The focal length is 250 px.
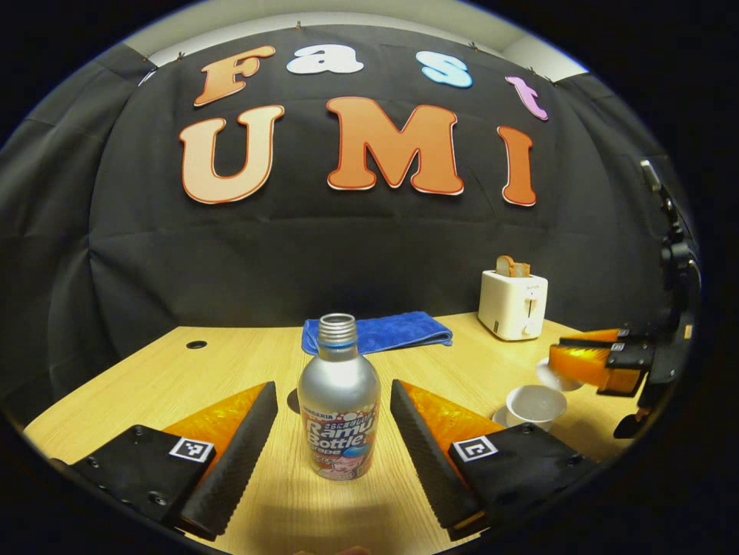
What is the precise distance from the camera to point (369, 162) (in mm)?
519

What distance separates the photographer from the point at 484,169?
1.863 ft

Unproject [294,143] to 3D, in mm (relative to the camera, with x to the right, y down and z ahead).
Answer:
(-158, -351, 469)

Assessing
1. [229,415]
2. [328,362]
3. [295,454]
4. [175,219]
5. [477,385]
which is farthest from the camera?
[175,219]

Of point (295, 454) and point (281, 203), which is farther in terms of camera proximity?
point (281, 203)

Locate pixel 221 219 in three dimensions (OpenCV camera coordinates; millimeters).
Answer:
(-337, -157, 480)

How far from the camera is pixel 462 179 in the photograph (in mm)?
573

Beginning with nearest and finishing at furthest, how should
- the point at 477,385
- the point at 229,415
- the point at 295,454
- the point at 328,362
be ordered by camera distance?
the point at 229,415, the point at 328,362, the point at 295,454, the point at 477,385

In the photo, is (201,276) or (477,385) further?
(201,276)

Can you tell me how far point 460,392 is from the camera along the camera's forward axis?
31.7 cm

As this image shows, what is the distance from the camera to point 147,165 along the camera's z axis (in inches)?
14.93

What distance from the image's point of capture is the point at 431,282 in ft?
2.125

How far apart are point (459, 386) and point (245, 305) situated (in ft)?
1.695

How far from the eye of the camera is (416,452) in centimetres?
8.7

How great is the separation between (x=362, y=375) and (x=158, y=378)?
0.412 metres

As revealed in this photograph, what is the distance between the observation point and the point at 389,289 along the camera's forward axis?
629 millimetres

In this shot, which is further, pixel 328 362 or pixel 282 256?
pixel 282 256

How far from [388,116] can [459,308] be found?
2.035 ft

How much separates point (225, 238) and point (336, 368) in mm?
497

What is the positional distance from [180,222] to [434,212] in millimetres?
637

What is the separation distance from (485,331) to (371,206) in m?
0.444

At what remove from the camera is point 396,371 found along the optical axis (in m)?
0.401

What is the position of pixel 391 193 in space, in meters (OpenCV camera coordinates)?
(0.058, -0.227, 0.555)
